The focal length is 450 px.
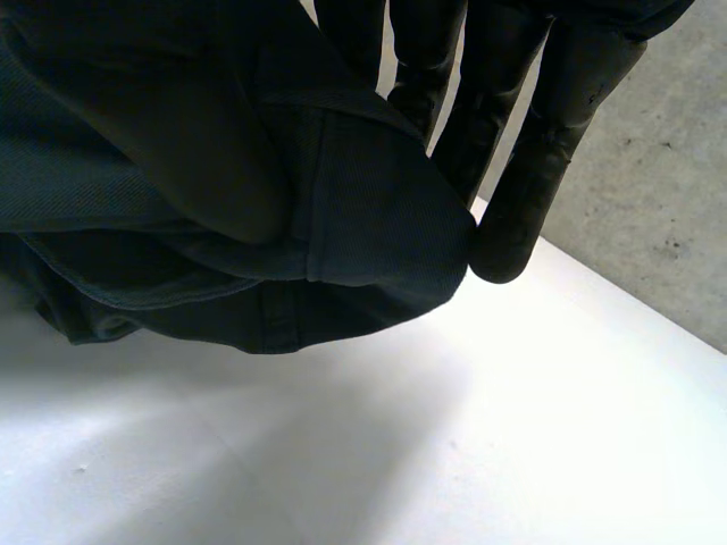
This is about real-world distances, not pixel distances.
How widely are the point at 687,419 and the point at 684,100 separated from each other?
0.359 metres

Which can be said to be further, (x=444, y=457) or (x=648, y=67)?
(x=648, y=67)

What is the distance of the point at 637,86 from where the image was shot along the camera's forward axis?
20.35 inches

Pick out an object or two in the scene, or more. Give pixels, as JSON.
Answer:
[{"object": "shorts", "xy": [369, 210]}]

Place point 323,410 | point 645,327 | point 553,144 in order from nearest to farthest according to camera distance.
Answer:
point 553,144, point 323,410, point 645,327

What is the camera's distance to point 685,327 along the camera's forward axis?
0.535m

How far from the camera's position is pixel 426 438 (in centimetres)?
21.4

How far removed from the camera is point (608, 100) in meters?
0.536

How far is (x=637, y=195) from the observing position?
539 millimetres

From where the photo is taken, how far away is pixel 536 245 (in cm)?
56.8

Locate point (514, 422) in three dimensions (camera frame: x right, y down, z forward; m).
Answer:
(0.086, 0.086, 0.247)

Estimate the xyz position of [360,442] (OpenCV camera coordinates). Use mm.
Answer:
(1, 77, 199)

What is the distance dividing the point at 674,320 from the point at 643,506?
1.299 feet

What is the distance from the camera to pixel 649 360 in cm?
41.4

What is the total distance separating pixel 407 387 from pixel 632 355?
27.8 centimetres

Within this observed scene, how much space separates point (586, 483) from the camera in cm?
22.8

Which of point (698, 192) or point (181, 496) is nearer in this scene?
point (181, 496)

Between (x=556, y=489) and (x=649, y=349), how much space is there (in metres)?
0.290
